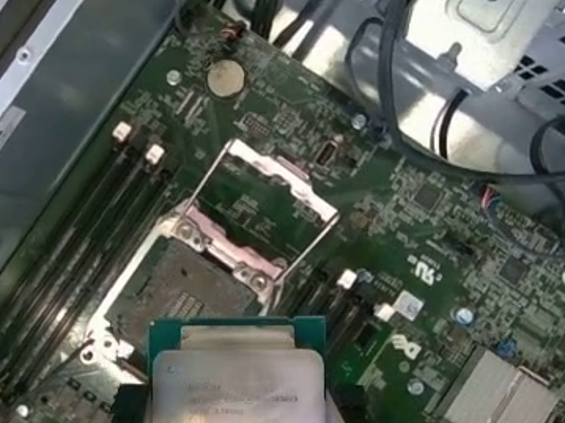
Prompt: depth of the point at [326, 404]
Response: 157 millimetres

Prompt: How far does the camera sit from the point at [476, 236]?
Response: 344 millimetres

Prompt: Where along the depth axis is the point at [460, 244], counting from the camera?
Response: 336 millimetres

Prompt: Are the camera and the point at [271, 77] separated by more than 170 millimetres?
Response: Yes

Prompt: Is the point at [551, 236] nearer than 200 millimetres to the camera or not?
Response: No

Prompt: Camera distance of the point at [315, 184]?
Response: 335 millimetres

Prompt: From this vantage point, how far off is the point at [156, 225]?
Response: 323 millimetres

